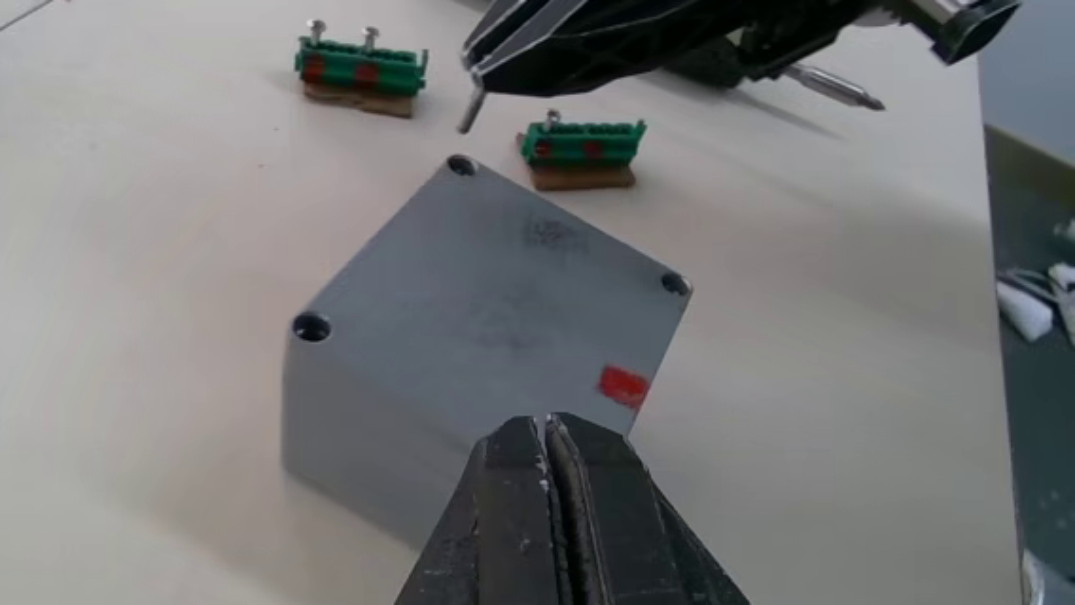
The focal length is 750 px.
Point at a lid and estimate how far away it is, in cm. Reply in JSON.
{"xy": [487, 288], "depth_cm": 16.6}
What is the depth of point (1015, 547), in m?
0.226
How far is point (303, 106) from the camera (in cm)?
26.9
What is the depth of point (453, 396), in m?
0.147
